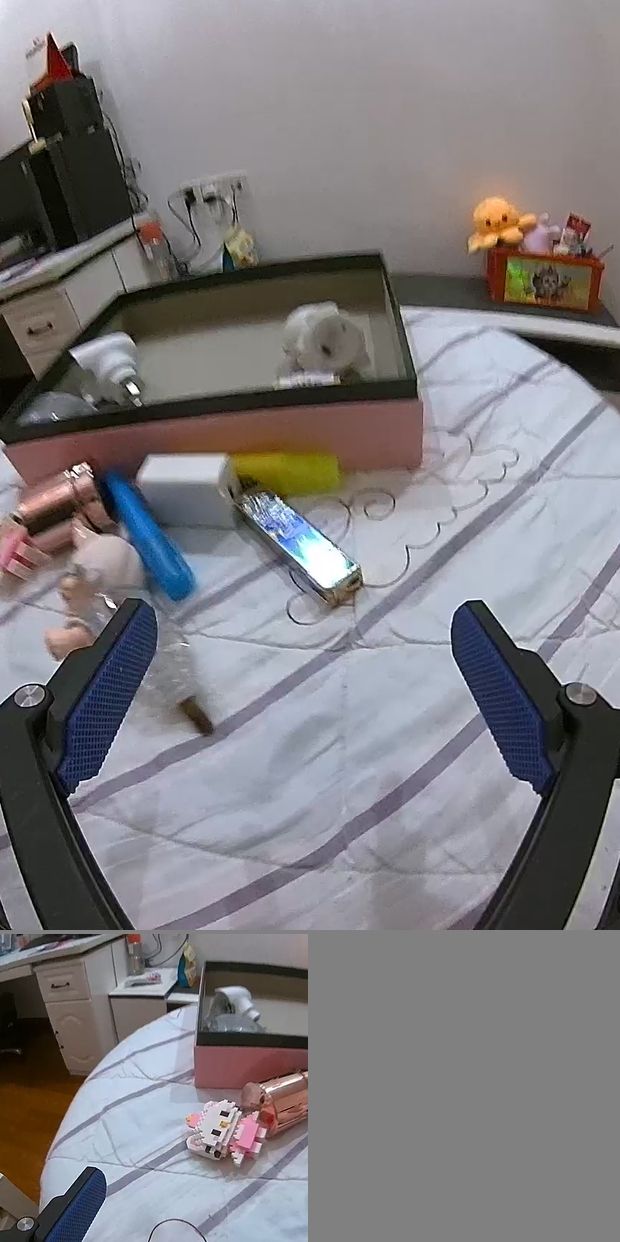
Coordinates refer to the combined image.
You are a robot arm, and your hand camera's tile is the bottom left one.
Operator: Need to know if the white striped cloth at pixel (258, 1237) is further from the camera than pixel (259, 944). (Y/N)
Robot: N
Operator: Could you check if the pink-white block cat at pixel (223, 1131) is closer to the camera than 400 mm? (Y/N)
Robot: Y
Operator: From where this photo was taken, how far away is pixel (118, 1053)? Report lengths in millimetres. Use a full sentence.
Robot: The estimated depth of pixel (118, 1053) from the camera is 295 mm.
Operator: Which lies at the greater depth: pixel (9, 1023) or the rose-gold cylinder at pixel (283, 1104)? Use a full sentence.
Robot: Of the two, pixel (9, 1023) and the rose-gold cylinder at pixel (283, 1104), the farther is pixel (9, 1023).
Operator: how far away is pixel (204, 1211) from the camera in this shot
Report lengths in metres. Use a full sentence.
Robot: Pixel (204, 1211) lies at roughly 0.148 m from the camera.
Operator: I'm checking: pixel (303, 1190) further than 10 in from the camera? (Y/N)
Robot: N
